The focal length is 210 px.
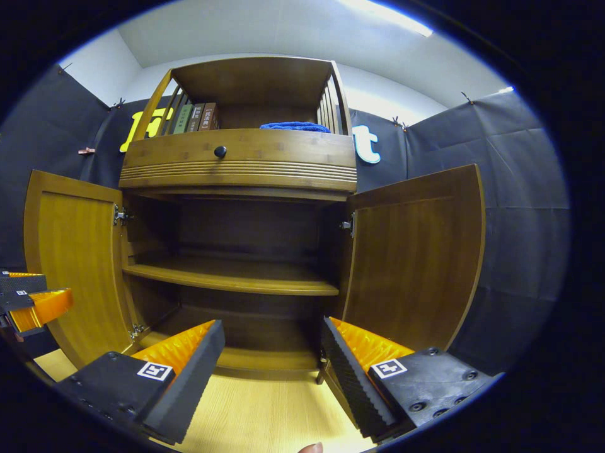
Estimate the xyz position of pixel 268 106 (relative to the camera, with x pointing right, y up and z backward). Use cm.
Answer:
(-13.1, 62.7, -76.0)

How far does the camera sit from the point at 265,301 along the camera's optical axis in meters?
0.773

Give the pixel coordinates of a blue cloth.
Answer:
(294,126)

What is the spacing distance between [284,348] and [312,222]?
54.3 cm

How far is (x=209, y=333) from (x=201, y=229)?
0.696m

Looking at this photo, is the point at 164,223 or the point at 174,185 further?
the point at 164,223

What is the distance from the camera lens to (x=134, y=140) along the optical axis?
0.332 m

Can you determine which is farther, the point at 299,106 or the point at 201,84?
the point at 299,106

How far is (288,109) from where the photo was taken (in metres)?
0.795

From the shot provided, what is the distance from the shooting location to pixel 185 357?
75 mm

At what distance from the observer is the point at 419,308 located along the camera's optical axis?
201 millimetres

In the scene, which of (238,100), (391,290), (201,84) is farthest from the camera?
(238,100)

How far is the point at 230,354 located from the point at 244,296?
1.050ft

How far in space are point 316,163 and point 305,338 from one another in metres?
0.642

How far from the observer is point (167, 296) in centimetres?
58.7

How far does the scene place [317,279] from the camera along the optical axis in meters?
0.530

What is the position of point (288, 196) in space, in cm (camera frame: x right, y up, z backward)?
(-2.7, 7.0, -41.4)

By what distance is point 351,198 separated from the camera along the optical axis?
41.5cm
